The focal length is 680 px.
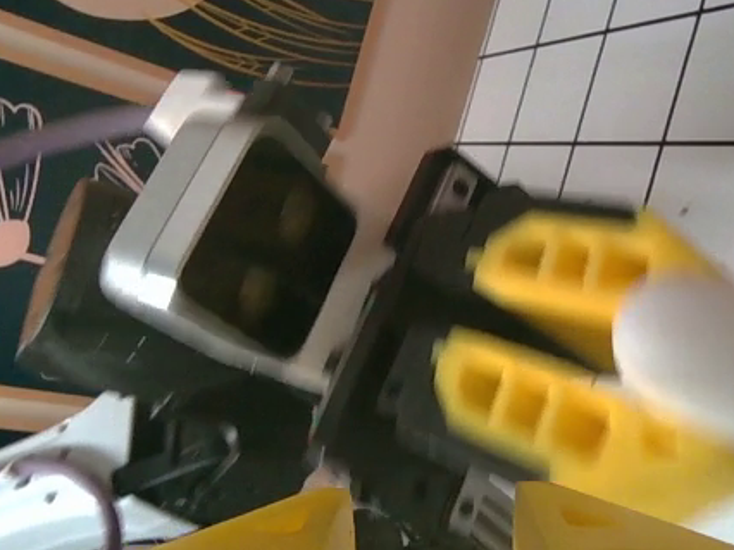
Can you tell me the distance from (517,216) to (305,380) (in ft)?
0.225

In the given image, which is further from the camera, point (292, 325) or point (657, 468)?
point (292, 325)

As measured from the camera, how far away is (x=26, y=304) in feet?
2.287

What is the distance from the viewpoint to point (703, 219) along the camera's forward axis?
0.436 m

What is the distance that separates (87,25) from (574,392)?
686 mm

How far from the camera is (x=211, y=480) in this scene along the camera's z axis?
27.6 cm

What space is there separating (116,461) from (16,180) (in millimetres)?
472

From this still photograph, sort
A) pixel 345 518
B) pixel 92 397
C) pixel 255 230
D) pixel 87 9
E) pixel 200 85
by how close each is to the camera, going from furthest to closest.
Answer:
1. pixel 92 397
2. pixel 87 9
3. pixel 200 85
4. pixel 255 230
5. pixel 345 518

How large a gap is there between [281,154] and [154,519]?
220 millimetres

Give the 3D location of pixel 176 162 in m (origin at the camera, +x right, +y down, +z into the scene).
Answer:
(-0.037, -0.022, 0.137)

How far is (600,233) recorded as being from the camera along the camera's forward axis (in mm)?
143

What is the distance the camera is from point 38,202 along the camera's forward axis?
27.01 inches

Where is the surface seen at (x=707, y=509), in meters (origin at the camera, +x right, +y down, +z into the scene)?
(0.062, 0.043, 0.120)

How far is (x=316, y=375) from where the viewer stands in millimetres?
176

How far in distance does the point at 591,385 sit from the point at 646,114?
436 millimetres

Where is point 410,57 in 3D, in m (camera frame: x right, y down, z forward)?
(0.053, -0.260, 0.809)

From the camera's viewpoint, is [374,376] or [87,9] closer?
[374,376]

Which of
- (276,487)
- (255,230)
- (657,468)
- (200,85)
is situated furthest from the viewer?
(276,487)

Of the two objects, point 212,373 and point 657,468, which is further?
point 212,373

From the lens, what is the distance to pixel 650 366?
108mm

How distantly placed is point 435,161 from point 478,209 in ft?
0.111

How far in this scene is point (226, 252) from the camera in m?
0.132

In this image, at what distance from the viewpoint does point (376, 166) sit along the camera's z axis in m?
0.812
